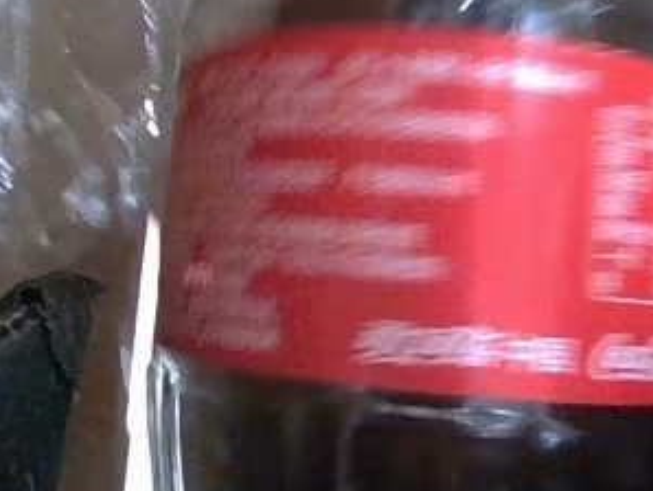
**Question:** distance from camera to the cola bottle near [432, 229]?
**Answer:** 7.3 cm

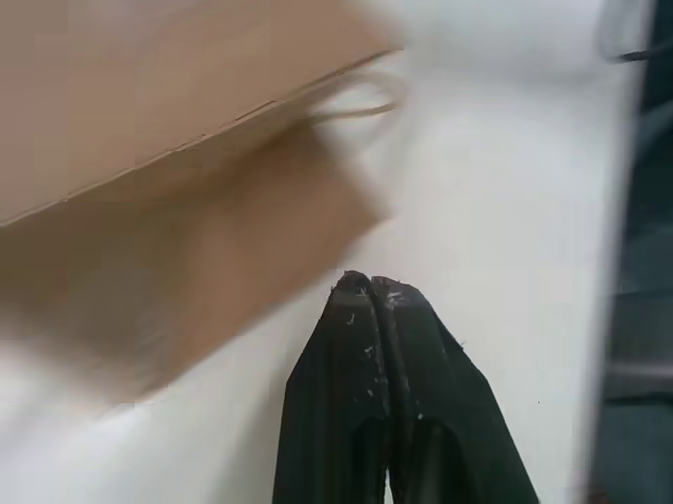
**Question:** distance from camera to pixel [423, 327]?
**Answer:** 7.0 cm

